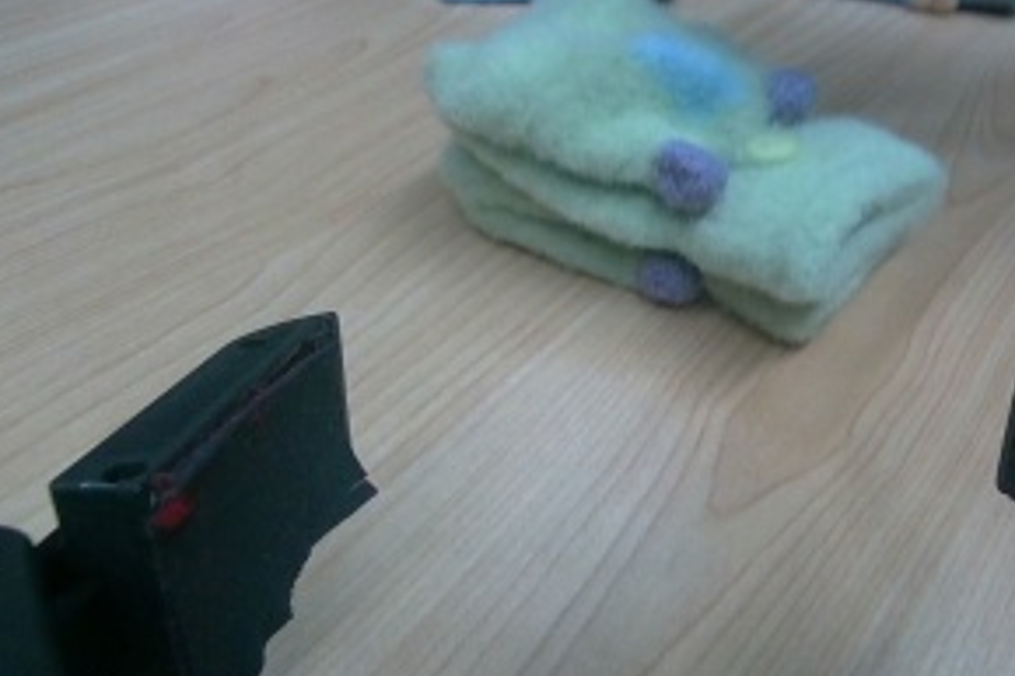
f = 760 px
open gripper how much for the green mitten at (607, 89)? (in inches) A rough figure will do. Around 3 in across.
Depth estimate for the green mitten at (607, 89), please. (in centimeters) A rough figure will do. Around 17 cm.
